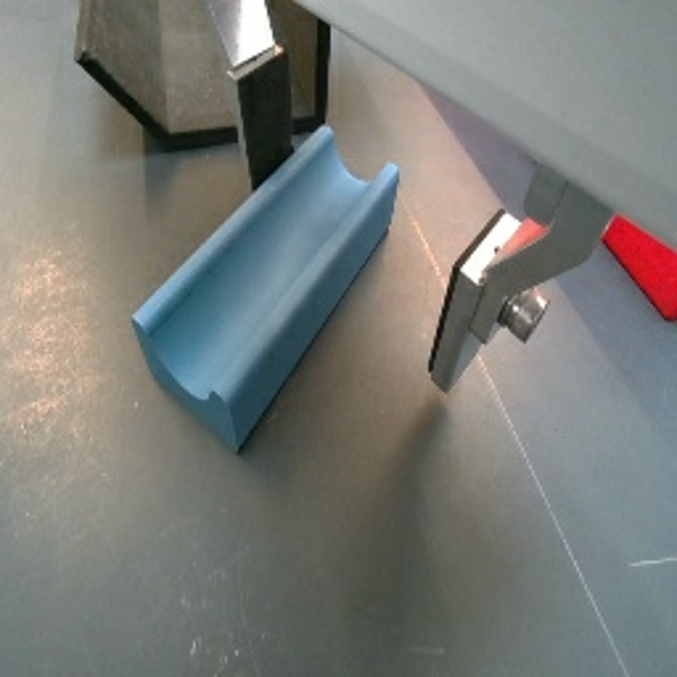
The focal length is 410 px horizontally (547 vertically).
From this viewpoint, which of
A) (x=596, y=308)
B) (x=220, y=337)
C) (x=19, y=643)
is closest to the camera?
(x=19, y=643)

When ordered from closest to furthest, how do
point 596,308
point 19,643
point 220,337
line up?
point 19,643 → point 220,337 → point 596,308

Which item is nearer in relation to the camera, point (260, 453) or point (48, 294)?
point (260, 453)

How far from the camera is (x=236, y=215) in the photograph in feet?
0.512

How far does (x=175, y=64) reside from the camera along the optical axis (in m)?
0.219

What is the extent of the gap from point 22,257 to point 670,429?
0.242m

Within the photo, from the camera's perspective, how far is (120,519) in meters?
0.114

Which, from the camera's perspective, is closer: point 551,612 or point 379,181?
point 551,612

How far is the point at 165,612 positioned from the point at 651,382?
0.173m

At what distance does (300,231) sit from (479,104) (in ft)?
0.367

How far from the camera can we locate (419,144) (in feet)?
0.699

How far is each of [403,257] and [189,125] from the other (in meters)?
0.111

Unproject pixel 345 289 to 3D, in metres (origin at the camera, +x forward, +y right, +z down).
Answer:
(0.159, 0.005, -0.014)

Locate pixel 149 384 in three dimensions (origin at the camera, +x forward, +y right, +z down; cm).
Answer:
(13.5, -6.0, 1.1)

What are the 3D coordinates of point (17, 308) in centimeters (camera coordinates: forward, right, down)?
(14.6, -11.2, -0.8)

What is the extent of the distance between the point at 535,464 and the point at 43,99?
255mm

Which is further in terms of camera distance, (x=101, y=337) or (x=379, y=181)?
(x=379, y=181)

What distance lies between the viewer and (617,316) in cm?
16.6

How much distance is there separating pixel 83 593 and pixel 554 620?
0.125 meters

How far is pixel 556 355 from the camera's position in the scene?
154mm

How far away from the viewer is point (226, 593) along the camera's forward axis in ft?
0.353

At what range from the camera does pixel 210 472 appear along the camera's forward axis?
12.3 cm

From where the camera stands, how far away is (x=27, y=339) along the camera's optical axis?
14.0cm
